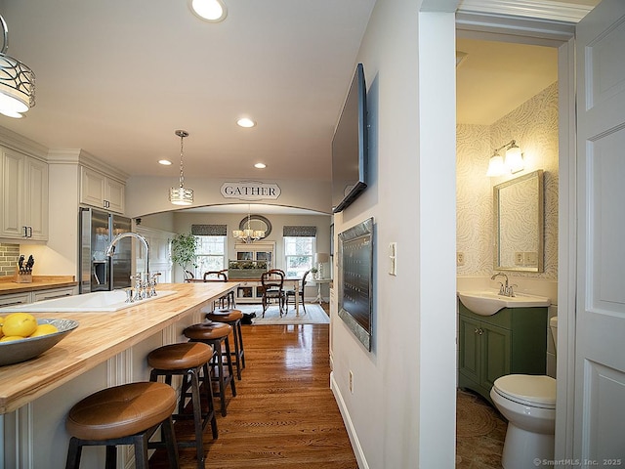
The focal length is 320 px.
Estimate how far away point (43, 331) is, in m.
0.917
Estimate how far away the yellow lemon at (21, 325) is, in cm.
86.3
